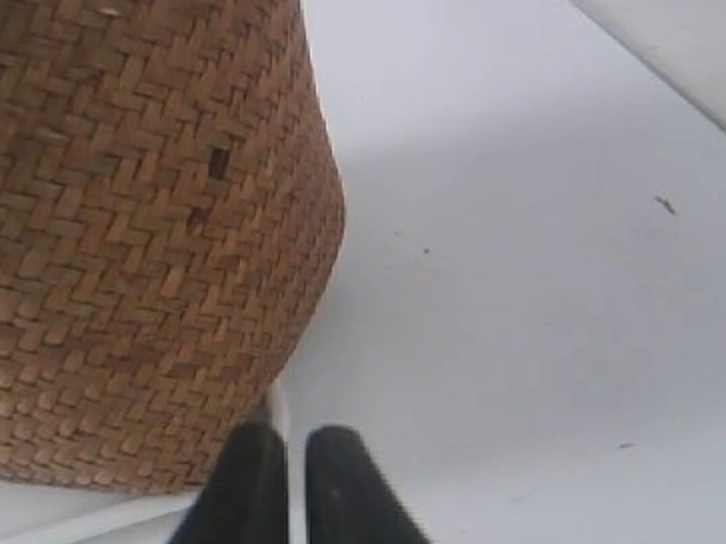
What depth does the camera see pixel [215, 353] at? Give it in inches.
11.3 inches.
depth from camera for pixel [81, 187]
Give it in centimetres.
23.8 centimetres.
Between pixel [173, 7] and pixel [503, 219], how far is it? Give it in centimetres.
22.8 centimetres.
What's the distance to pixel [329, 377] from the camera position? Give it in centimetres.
36.3 centimetres.
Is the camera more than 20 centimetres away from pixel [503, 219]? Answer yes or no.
Yes.
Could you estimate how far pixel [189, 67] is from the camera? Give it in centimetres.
24.8 centimetres.
